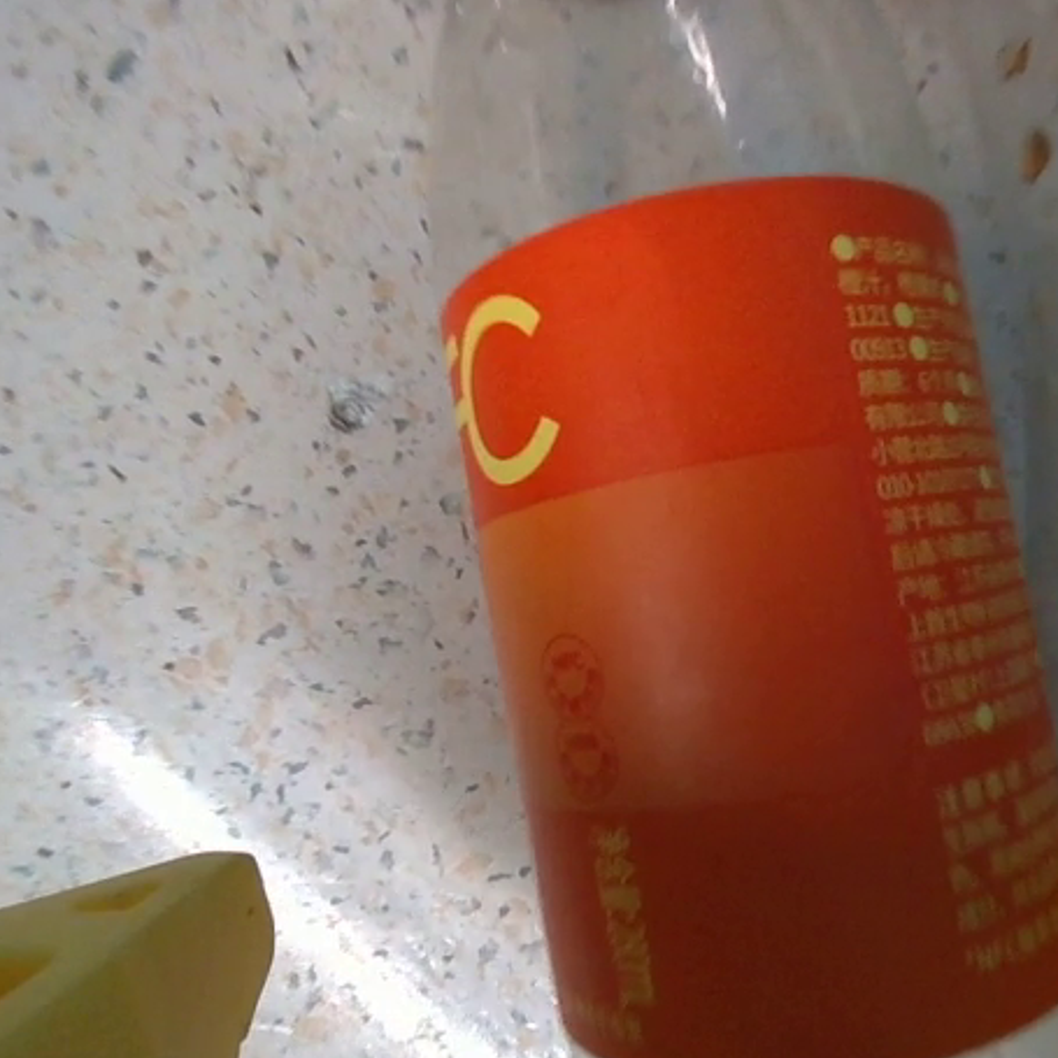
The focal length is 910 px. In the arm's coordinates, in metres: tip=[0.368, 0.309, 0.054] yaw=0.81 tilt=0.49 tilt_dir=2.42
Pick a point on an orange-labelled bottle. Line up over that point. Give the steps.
Orange-labelled bottle: at (770, 619)
Going straight down, the gripper lands at: (681, 896)
Error right in the picture ≈ 0.008 m
Error up in the picture ≈ 0.029 m
Picture right, in the arm's axes = (cos(yaw), sin(yaw)) = (cos(0.81), sin(0.81)) = (0.689, 0.724)
Picture up, in the arm's axes = (-sin(yaw), cos(yaw)) = (-0.724, 0.689)
Move = error right × picture right + error up × picture up = 0.008 × (0.689, 0.724) + 0.029 × (-0.724, 0.689) = (-0.015, 0.026) m
New position = tip + move = (0.368, 0.309) + (-0.015, 0.026) = (0.353, 0.335) m
Length of the move = √((-0.015)² + 0.026²) = 0.030 m
Lined up before the move (within 0.02 m)? 0.030 ≥ 0.02, so no
